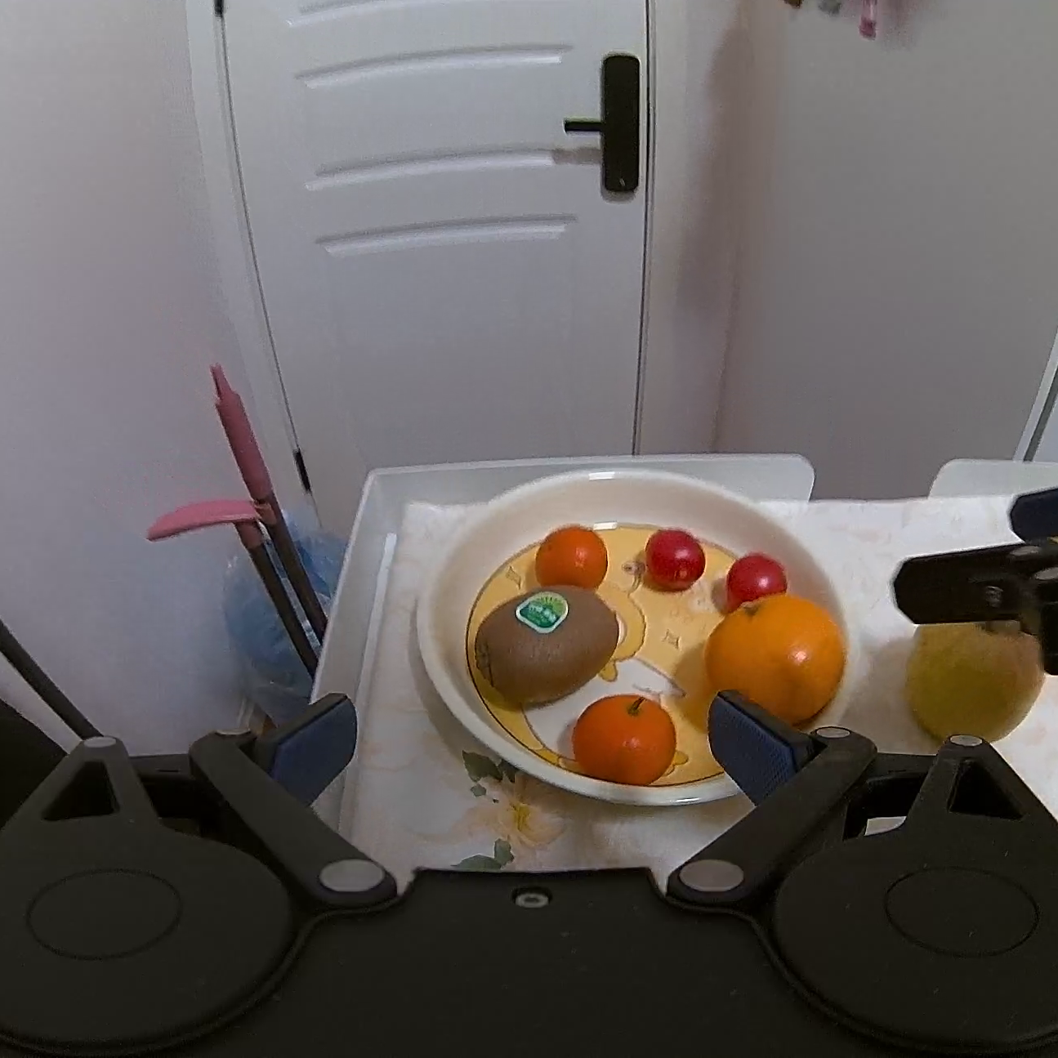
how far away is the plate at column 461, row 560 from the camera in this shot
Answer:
29.8 centimetres
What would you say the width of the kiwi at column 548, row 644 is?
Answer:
6.1 centimetres
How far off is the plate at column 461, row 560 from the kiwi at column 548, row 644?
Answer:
8.0 centimetres
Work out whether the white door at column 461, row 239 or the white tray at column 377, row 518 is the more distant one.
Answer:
the white door
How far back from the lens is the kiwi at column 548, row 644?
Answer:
23.9 centimetres
